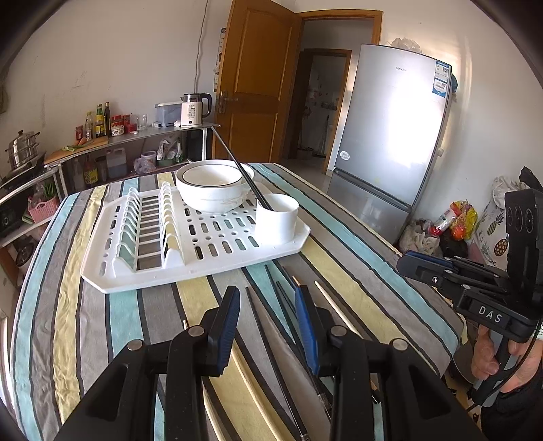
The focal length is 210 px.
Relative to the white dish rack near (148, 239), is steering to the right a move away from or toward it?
Away from.
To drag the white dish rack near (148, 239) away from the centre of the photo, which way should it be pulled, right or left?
Left.
